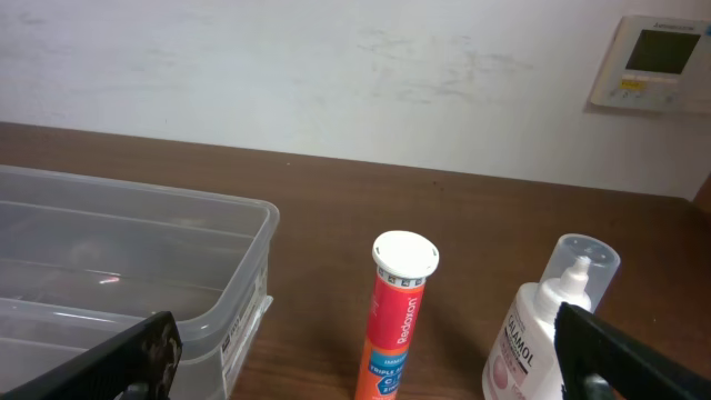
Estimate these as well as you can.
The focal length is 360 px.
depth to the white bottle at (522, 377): 21.8 cm
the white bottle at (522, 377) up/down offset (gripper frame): 11.9 cm down
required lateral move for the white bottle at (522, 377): right
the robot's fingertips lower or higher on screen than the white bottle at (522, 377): higher
